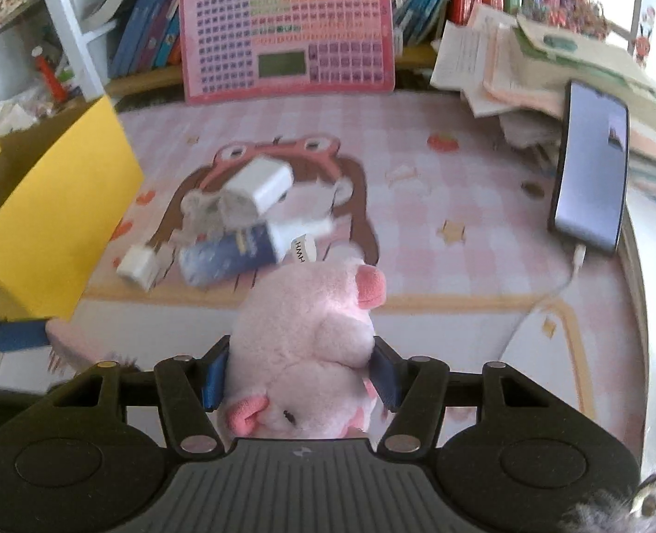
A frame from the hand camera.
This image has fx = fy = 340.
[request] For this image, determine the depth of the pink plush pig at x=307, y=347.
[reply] Around 0.116 m
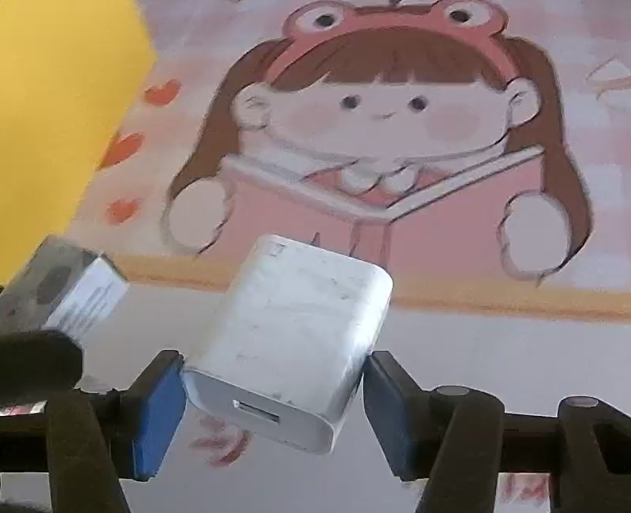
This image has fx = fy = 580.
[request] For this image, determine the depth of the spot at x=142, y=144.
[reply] Around 0.327 m
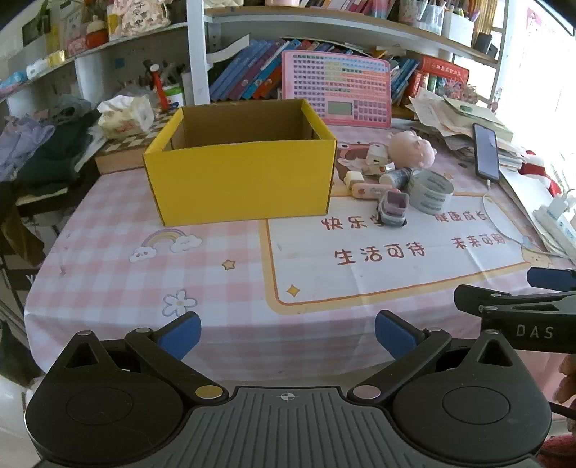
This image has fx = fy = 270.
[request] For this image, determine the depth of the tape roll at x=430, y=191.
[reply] Around 0.382 m
